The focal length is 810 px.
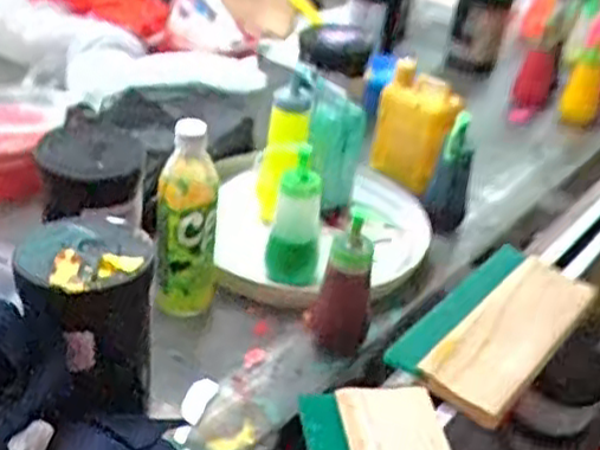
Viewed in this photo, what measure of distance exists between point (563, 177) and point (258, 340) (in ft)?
2.09

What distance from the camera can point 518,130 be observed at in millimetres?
1480

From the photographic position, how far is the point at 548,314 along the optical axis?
2.854 ft

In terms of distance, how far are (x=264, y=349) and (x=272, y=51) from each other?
771 millimetres

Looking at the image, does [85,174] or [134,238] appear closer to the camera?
[134,238]

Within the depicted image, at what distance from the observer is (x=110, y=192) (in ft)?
2.52

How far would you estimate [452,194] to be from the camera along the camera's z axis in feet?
3.65

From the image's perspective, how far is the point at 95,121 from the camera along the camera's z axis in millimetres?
913

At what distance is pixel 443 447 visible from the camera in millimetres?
678

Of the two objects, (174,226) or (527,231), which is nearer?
(174,226)

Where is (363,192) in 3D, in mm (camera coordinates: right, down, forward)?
(81, -41, 1037)

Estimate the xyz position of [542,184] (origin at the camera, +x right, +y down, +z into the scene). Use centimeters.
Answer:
(36.7, -6.2, 123.3)

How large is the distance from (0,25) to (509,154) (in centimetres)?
76.9

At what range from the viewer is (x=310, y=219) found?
851 millimetres

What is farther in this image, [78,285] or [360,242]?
[360,242]

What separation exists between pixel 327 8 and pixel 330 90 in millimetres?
887

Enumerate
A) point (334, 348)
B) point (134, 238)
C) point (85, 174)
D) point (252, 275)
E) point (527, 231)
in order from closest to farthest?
point (134, 238)
point (85, 174)
point (334, 348)
point (252, 275)
point (527, 231)

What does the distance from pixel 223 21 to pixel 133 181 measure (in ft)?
1.76

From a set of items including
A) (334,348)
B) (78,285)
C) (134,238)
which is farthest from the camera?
(334,348)

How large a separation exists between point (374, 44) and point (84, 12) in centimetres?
44.0

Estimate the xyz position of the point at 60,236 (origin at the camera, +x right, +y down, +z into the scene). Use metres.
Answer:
(-0.189, 0.009, 0.641)

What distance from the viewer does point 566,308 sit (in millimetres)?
889

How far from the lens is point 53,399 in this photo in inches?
23.70
